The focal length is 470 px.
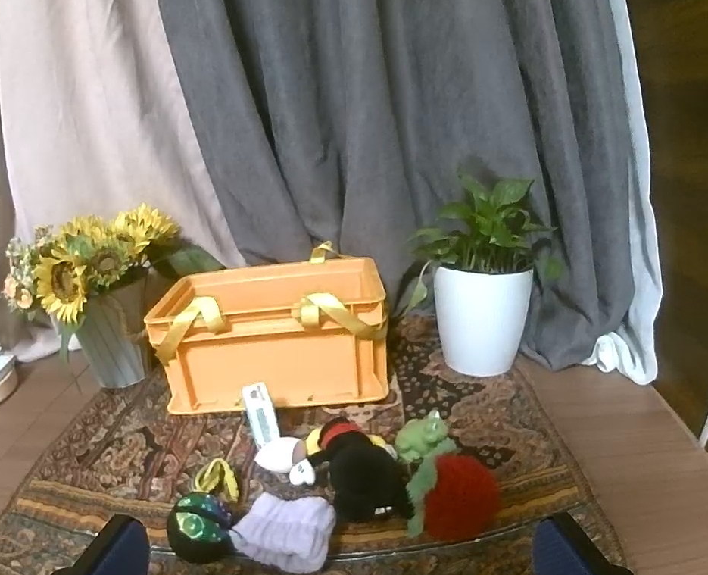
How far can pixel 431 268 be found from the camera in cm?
63.0

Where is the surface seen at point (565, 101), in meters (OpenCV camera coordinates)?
(0.268, -0.251, 0.527)

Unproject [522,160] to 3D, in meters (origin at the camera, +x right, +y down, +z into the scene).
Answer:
(0.236, -0.188, 0.619)

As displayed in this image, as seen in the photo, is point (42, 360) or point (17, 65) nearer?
point (17, 65)

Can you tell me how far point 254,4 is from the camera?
0.609m

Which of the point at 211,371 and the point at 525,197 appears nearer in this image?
the point at 211,371

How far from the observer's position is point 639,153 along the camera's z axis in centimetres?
55.7

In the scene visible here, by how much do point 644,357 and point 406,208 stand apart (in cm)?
42.6

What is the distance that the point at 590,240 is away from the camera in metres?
0.569

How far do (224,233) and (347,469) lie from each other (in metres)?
0.560

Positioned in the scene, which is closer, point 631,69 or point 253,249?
point 631,69

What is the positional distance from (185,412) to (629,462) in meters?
0.552

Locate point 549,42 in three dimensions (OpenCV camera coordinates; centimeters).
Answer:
(24.7, -32.8, 50.8)

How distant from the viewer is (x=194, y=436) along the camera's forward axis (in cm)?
53.0

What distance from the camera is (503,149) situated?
2.046ft

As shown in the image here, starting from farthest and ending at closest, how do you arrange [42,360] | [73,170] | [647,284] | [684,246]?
1. [42,360]
2. [73,170]
3. [647,284]
4. [684,246]

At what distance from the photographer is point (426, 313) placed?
0.804 metres

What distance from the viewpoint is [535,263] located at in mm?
651

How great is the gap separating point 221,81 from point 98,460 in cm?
56.3

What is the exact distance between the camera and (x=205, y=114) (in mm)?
712

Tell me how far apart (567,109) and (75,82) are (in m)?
0.767

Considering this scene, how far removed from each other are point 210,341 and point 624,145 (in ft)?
1.974

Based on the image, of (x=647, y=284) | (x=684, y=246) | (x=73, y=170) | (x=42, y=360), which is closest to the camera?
(x=684, y=246)
